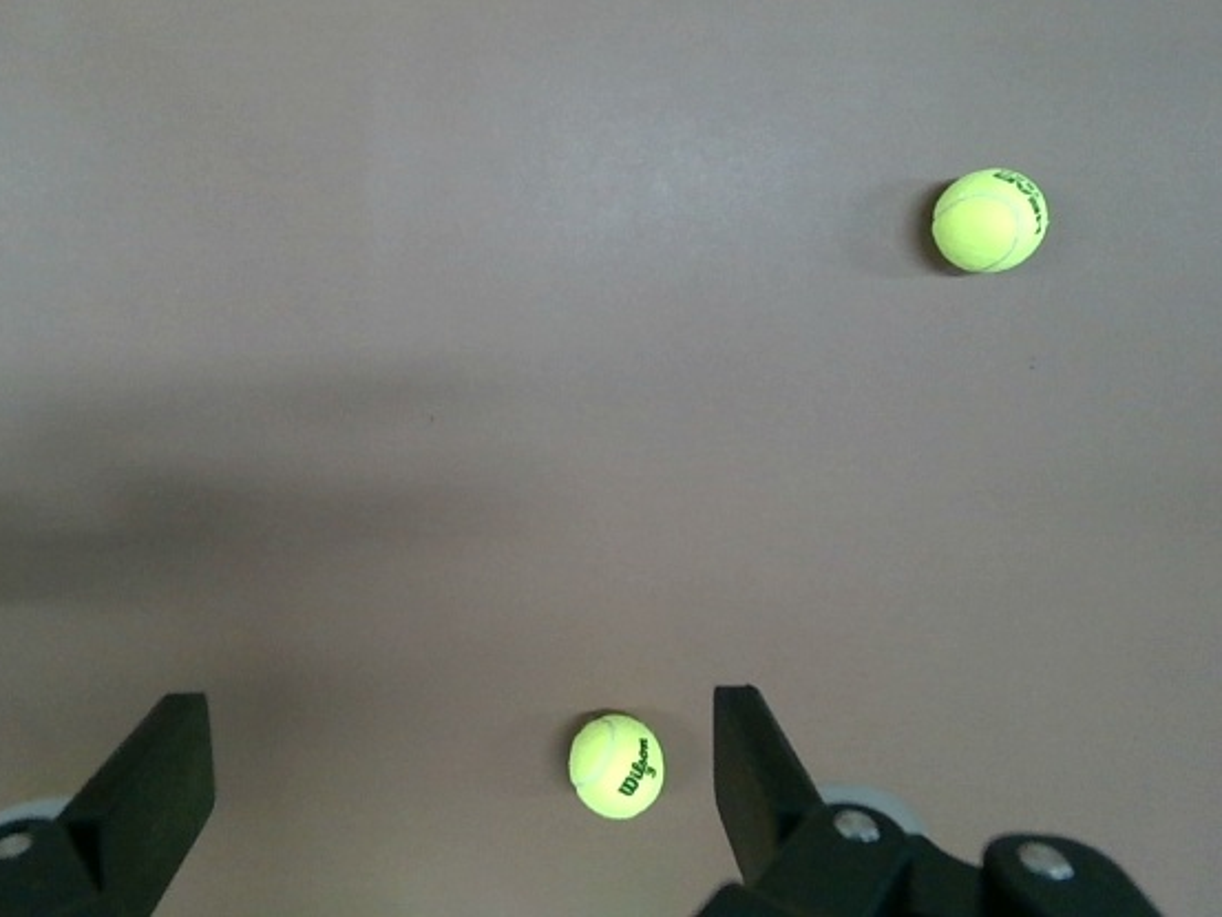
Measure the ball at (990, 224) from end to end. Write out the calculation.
Physical size ≈ 6.5 cm
Edges: (980, 171), (999, 270)
Size in the image = √((999 − 980)² + (270 − 171)²) = 101 px
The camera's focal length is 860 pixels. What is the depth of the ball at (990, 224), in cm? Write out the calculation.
Distance = focal length × physical size ÷ size in the image = 860 × 6.5 ÷ 101 = 55.3 cm
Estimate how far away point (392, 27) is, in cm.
56.3
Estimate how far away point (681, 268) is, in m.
0.593
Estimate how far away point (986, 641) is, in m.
0.640
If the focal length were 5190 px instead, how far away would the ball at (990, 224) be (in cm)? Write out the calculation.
Distance = focal length × physical size ÷ size in the image = 5190 × 6.5 ÷ 101 = 334.0 cm
